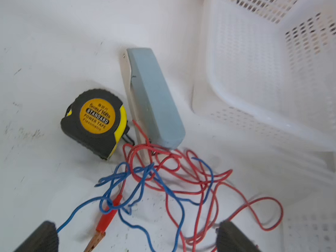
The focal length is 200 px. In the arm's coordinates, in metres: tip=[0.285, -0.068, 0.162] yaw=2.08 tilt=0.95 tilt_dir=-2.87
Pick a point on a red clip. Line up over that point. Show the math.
Red clip: pixel (109, 217)
Going straight down, the gripper lands at: (93, 228)
Offset right in the image ≈ 0.015 m
Offset up in the image ≈ 0.010 m
Image right, in the arm's axes = (cos(yaw), sin(yaw)) = (cos(2.08), sin(2.08)) = (-0.487, 0.873)
Image up, in the arm's axes = (-sin(yaw), cos(yaw)) = (-0.873, -0.487)
Move = offset right × image right + offset up × image up = 0.015 × (-0.487, 0.873) + 0.010 × (-0.873, -0.487) = (-0.016, 0.008) m
Target = tip + move = (0.285, -0.068) + (-0.016, 0.008) = (0.269, -0.060) m
Length of the move = √((-0.016)² + 0.008²) = 0.018 m
Already lined up (within 0.02 m)? 0.018 < 0.02, so yes
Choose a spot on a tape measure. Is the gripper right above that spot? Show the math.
Tape measure: pixel (97, 117)
Going straight down, the gripper lands at: (93, 228)
Offset right in the image ≈ -0.010 m
Offset up in the image ≈ 0.109 m
Image right, in the arm's axes = (cos(yaw), sin(yaw)) = (cos(2.08), sin(2.08)) = (-0.487, 0.873)
Image up, in the arm's axes = (-sin(yaw), cos(yaw)) = (-0.873, -0.487)
Move = offset right × image right + offset up × image up = -0.010 × (-0.487, 0.873) + 0.109 × (-0.873, -0.487) = (-0.090, -0.062) m
Target = tip + move = (0.285, -0.068) + (-0.090, -0.062) = (0.195, -0.130) m
Length of the move = √((-0.090)² + (-0.062)²) = 0.109 m
Lined up (within 0.02 m)? 0.109 ≥ 0.02, so no
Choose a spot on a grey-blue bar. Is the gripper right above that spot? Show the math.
Grey-blue bar: pixel (153, 94)
Going straight down, the gripper lands at: (93, 228)
Offset right in the image ≈ 0.050 m
Offset up in the image ≈ 0.132 m
Image right, in the arm's axes = (cos(yaw), sin(yaw)) = (cos(2.08), sin(2.08)) = (-0.487, 0.873)
Image up, in the arm's axes = (-sin(yaw), cos(yaw)) = (-0.873, -0.487)
Move = offset right × image right + offset up × image up = 0.050 × (-0.487, 0.873) + 0.132 × (-0.873, -0.487) = (-0.140, -0.021) m
Target = tip + move = (0.285, -0.068) + (-0.140, -0.021) = (0.145, -0.089) m
Length of the move = √((-0.140)² + (-0.021)²) = 0.142 m
Lined up (within 0.02 m)? 0.142 ≥ 0.02, so no
